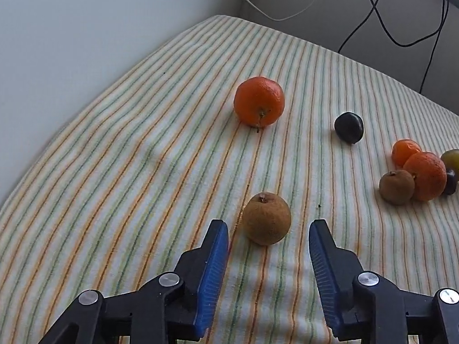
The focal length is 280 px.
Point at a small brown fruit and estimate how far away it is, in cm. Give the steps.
Pixel: (265, 215)
Edges: (251, 240), (281, 198)
Span in pixels = √((281 - 251)² + (240 - 198)²) = 52 px
Physical span ≈ 2.6 cm
Distance = focal length × physical span / span in pixels = 280 × 2.6 / 52 = 14.0 cm
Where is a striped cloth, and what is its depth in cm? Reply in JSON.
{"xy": [128, 187], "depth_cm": 13.8}
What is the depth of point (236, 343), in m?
0.099
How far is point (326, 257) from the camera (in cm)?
9.1
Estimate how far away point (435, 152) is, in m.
0.256
